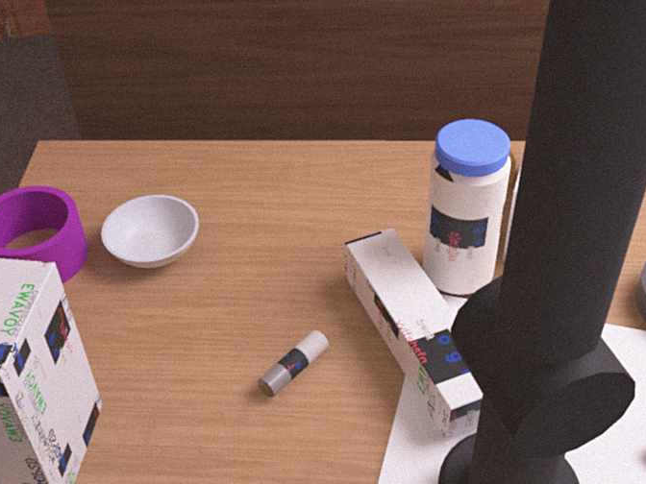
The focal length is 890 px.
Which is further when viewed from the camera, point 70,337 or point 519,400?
point 70,337

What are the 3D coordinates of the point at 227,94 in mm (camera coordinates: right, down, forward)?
(-115, -177, 1066)

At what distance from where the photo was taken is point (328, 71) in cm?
103.8

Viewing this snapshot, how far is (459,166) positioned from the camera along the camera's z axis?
0.67 meters

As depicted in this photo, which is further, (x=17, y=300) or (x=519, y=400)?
(x=17, y=300)

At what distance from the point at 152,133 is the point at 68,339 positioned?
53.7 cm

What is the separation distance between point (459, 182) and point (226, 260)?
9.39 inches

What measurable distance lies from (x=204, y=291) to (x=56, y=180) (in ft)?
0.75

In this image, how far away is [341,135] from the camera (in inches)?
43.43

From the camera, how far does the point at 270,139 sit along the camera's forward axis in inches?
43.76

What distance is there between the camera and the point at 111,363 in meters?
0.72

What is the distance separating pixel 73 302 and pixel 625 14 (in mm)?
573

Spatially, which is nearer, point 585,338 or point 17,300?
point 585,338

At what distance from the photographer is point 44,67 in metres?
2.76

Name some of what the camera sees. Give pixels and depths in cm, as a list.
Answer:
- box (414, 327): 68.8 cm
- battery (292, 363): 70.0 cm

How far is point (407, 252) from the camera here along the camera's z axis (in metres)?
0.75

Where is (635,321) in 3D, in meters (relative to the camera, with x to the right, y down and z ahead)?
(0.258, 0.065, 0.745)

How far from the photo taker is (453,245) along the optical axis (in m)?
0.72
